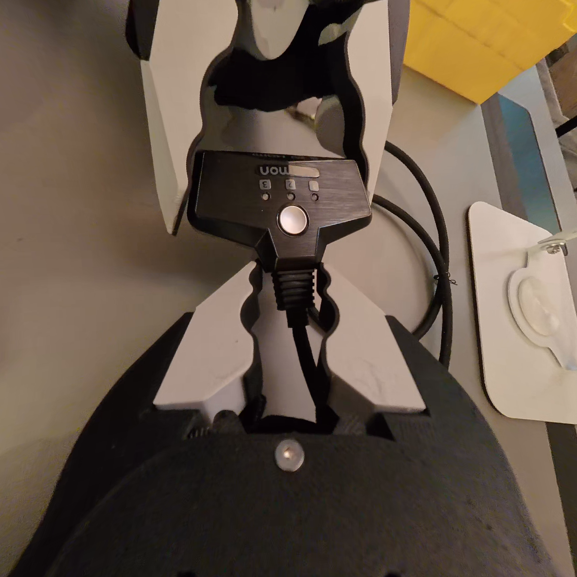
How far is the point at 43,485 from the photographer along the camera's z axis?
4.54 inches

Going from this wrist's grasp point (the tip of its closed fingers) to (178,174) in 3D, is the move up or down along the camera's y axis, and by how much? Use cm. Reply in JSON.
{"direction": "up", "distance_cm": 3.5}

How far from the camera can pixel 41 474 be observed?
116mm

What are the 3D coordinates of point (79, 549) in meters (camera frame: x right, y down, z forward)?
(-0.033, 0.041, 0.038)

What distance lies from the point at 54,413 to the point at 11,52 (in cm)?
22.6

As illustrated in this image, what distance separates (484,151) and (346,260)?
0.928ft

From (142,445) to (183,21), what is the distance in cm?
13.5

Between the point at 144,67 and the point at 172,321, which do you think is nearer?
the point at 144,67

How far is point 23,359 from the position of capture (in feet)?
0.406

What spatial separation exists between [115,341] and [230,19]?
160 millimetres

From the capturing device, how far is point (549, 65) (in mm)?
2345

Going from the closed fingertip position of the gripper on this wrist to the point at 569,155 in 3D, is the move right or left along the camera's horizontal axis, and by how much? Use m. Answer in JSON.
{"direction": "right", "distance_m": 2.376}

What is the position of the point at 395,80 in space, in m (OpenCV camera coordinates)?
(0.055, -0.107, 0.125)

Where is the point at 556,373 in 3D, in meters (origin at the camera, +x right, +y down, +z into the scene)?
(0.280, 0.089, 0.253)

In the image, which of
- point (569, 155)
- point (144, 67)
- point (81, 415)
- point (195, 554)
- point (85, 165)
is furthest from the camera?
point (569, 155)

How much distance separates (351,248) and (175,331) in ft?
0.540

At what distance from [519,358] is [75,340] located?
0.364m

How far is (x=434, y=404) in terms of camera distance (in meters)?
0.063

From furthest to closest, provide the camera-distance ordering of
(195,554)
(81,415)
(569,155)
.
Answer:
(569,155), (81,415), (195,554)

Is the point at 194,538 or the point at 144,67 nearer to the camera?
the point at 194,538

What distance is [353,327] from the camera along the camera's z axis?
0.285 feet

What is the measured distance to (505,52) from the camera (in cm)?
27.4

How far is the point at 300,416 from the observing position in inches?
6.39

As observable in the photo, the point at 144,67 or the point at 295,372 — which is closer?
the point at 144,67

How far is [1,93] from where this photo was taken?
0.487ft

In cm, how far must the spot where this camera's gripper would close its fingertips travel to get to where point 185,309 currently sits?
7.2

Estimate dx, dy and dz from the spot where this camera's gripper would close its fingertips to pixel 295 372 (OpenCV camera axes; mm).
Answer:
(5, 73, 16)
